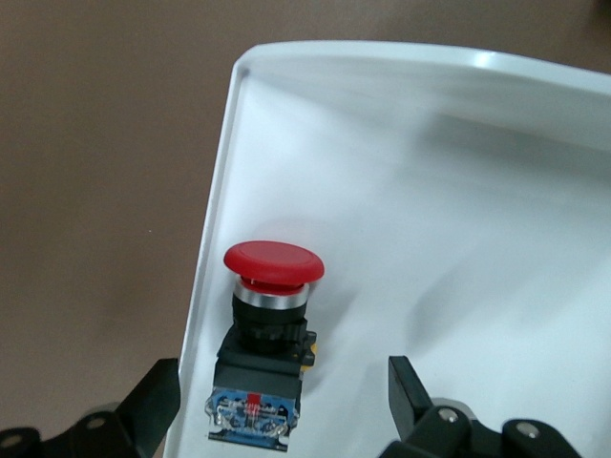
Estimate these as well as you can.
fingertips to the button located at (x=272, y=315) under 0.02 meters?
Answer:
No.
